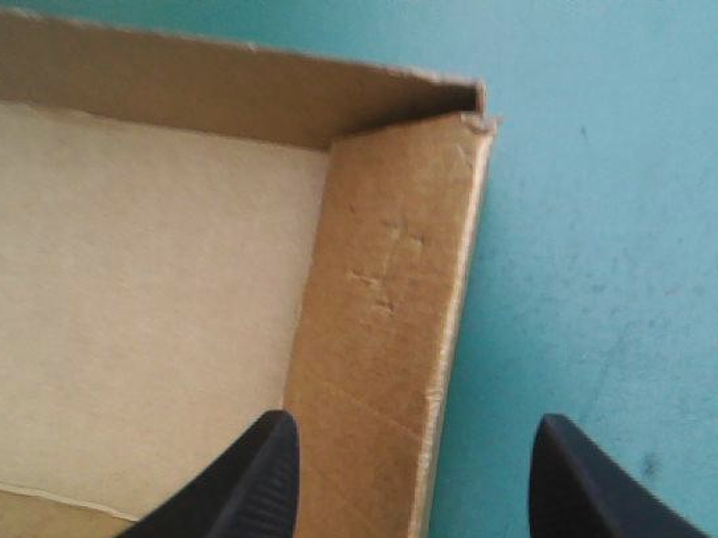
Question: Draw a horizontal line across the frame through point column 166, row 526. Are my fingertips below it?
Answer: Nope.

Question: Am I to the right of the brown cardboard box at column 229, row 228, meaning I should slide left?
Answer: Yep

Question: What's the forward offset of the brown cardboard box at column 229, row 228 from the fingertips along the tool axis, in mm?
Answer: 174 millimeters forward.

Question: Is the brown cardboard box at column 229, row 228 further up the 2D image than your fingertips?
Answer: Yep.

